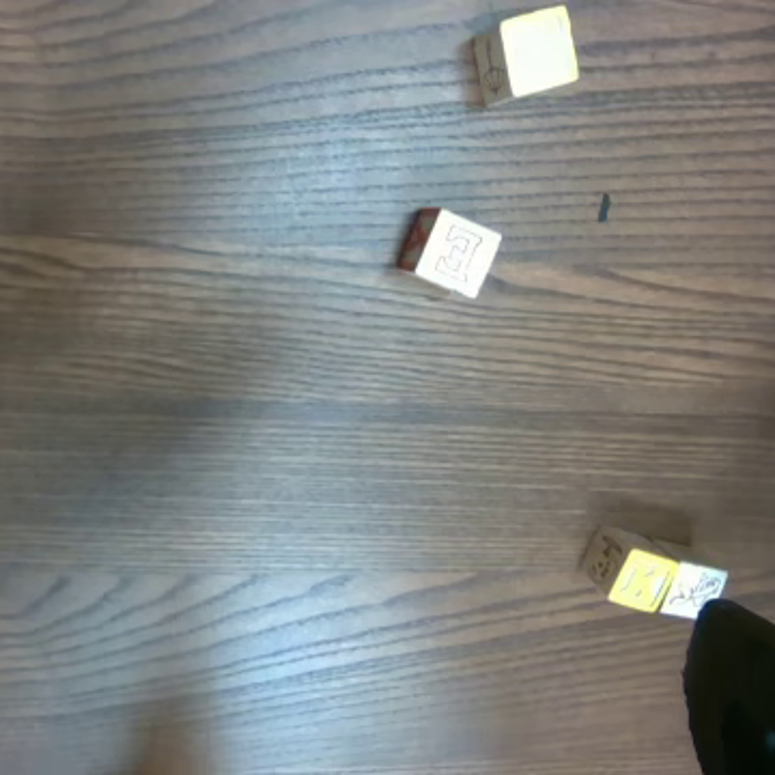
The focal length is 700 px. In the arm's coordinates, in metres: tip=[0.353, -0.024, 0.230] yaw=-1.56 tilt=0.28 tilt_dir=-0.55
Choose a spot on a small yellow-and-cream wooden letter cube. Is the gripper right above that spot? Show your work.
Small yellow-and-cream wooden letter cube: at (528, 54)
Spot straight below the gripper: (234, 348)
Offset right in the image ~ 0.119 m
Offset up in the image ~ 0.126 m
Image right, in the arm's axes = (cos(yaw), sin(yaw)) = (cos(-1.56), sin(-1.56)) = (0.011, -1.000)
Image up, in the arm's axes = (-sin(yaw), cos(yaw)) = (1.000, 0.011)
Move = offset right * image right + offset up * image up = 0.119 * (0.011, -1.000) + 0.126 * (1.000, 0.011) = (0.127, -0.118) m
Goal = tip + move = (0.353, -0.024) + (0.127, -0.118) = (0.480, -0.142) m
Length of the move = sqrt(0.127**2 + (-0.118)**2) = 0.173 m
Lined up (within 0.02 m)? 0.173 >= 0.02, so no
